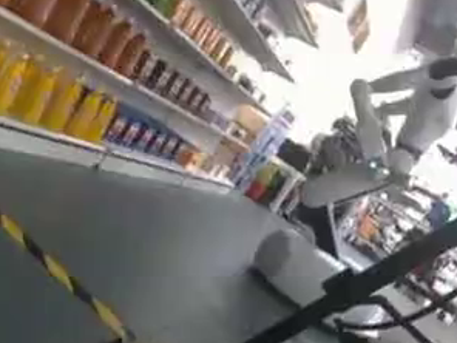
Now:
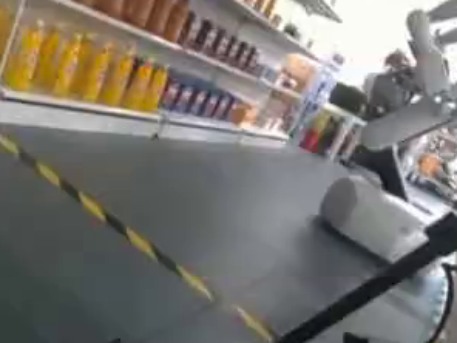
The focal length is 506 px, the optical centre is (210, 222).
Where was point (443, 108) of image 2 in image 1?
[377, 174]
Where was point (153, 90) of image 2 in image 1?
[100, 121]
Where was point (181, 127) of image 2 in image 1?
[125, 161]
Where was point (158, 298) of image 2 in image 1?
[65, 332]
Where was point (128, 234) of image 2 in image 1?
[47, 261]
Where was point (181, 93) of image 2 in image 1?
[128, 128]
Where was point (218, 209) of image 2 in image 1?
[149, 247]
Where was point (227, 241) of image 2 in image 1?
[153, 280]
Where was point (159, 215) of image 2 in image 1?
[85, 246]
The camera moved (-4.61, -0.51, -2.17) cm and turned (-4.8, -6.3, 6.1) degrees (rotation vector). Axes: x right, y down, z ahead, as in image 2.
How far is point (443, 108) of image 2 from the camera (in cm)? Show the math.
In image 1: (377, 174)
Lens distortion: small
Without the rotation = (377, 174) rotated by (4.8, 6.3, -6.1) degrees = (435, 106)
Parallax in x = 435 - 443 = -8 px, too small to triangulate
Depth ≈ 230.0 cm
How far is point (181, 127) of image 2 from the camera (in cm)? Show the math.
In image 1: (125, 161)
Lens distortion: small
Without the rotation = (125, 161) rotated by (4.8, 6.3, -6.1) degrees = (172, 125)
Parallax in x = 172 - 181 = -9 px, too small to triangulate
Depth ≈ 259.7 cm
